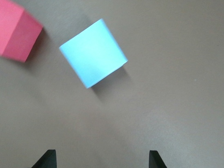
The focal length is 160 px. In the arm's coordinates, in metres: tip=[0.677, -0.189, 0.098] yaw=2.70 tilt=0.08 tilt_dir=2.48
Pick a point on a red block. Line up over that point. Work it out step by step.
Red block: at (7, 34)
Going straight down, the gripper lands at: (101, 130)
Offset right in the picture ≈ -0.109 m
Offset up in the picture ≈ 0.138 m
Picture right, in the arm's axes = (cos(yaw), sin(yaw)) = (cos(2.70), sin(2.70)) = (-0.904, 0.427)
Picture up, in the arm's axes = (-sin(yaw), cos(yaw)) = (-0.427, -0.904)
Move = offset right × picture right + offset up × picture up = -0.109 × (-0.904, 0.427) + 0.138 × (-0.427, -0.904) = (0.040, -0.171) m
Target = tip + move = (0.677, -0.189) + (0.040, -0.171) = (0.717, -0.360) m
Distance to move = √(0.040² + (-0.171)²) = 0.176 m
Lined up before moving (within 0.02 m)? 0.176 ≥ 0.02, so no
